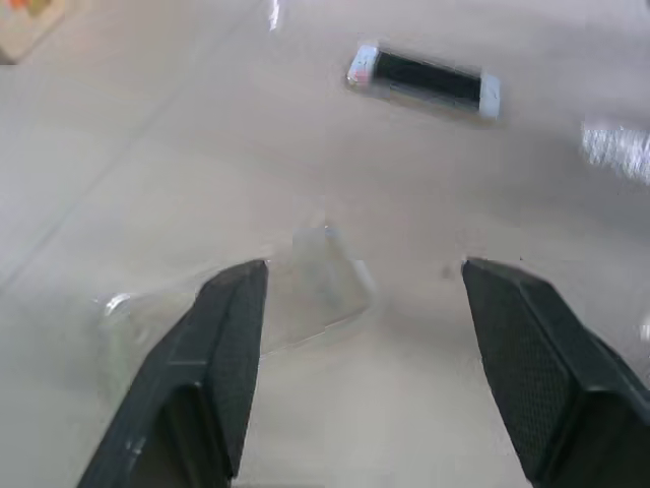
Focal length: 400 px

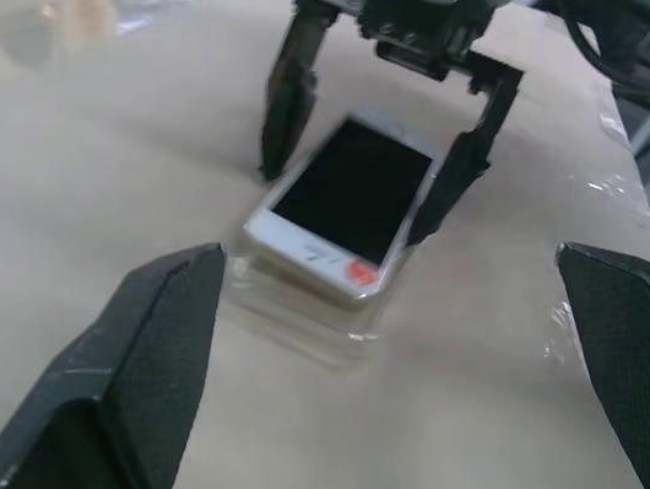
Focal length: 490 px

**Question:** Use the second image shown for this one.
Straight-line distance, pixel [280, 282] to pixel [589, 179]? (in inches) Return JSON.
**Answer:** {"value_in": 9.2}

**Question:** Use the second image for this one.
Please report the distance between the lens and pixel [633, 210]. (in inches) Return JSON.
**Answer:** {"value_in": 11.4}

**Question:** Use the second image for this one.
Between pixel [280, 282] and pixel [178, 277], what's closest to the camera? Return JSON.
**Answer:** {"value": "pixel [178, 277]"}

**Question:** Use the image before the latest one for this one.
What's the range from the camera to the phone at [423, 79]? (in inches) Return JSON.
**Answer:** {"value_in": 11.8}

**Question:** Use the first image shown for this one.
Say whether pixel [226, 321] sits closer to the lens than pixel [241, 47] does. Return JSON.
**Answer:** {"value": true}

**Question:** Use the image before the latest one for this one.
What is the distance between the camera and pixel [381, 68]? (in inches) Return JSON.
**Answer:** {"value_in": 11.9}

